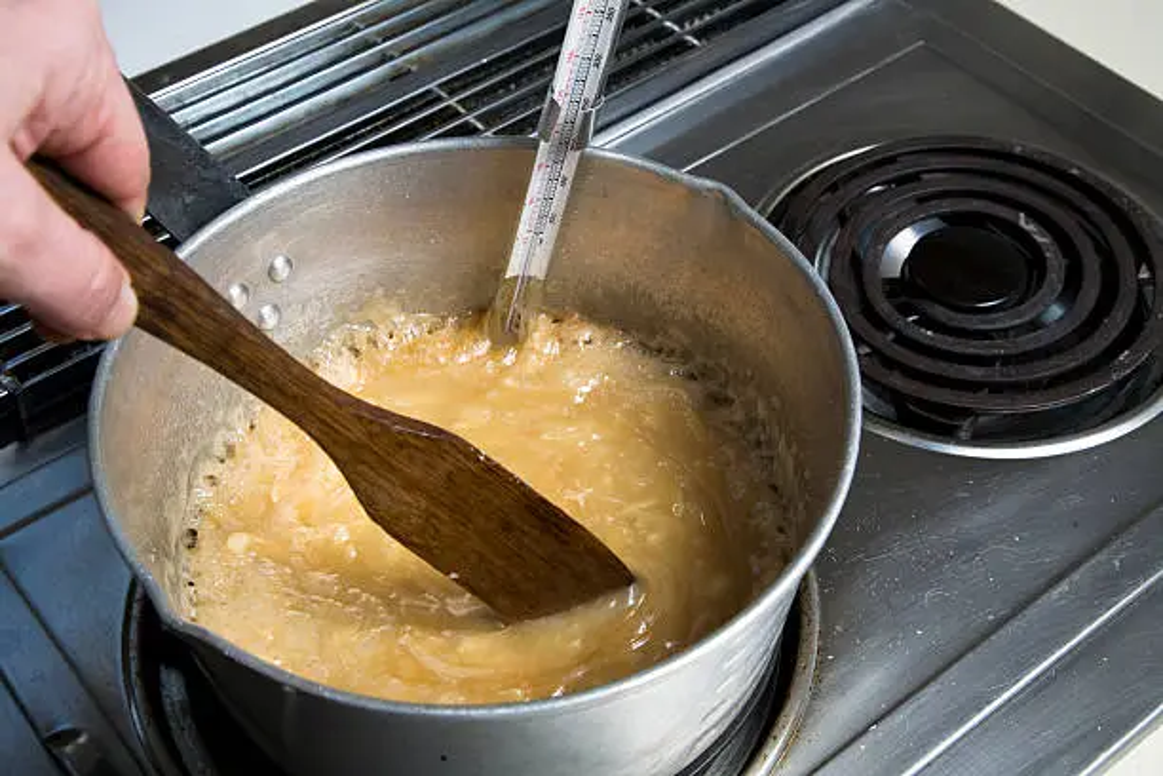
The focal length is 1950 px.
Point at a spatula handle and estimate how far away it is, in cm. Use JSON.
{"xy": [192, 309], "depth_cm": 53.5}
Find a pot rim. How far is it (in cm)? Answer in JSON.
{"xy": [544, 702], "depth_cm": 49.5}
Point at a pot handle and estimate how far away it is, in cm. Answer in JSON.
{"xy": [183, 174], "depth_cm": 62.7}
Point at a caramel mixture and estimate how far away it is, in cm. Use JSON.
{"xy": [550, 438], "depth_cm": 68.2}
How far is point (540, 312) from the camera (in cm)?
72.0
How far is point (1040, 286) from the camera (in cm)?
70.9
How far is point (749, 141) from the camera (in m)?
0.758
